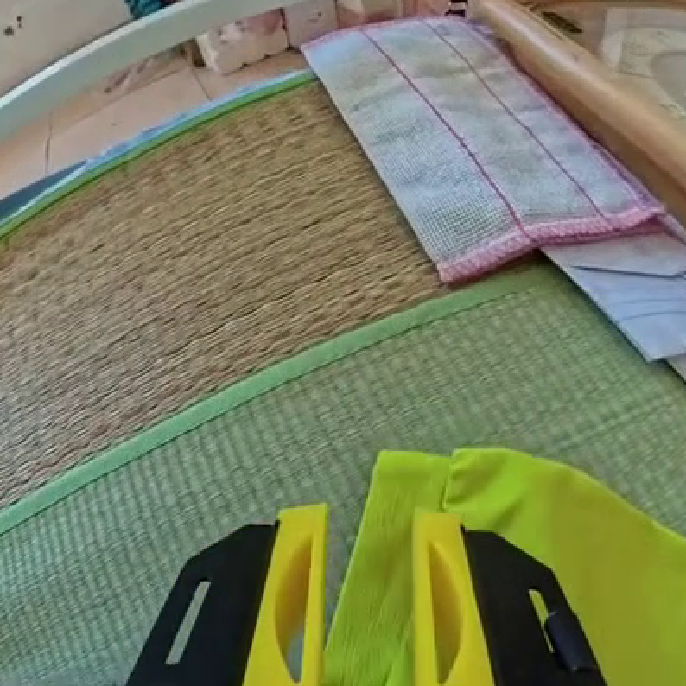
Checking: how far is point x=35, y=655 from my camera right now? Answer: 18.1 cm or so.
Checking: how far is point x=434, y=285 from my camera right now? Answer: 27.8 cm or so.
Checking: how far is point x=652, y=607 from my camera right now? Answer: 16.3 cm or so.
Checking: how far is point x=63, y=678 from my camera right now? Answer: 17.3 cm or so.
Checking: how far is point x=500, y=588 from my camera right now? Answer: 8.2 cm or so.
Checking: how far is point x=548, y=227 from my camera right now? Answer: 26.7 cm or so.
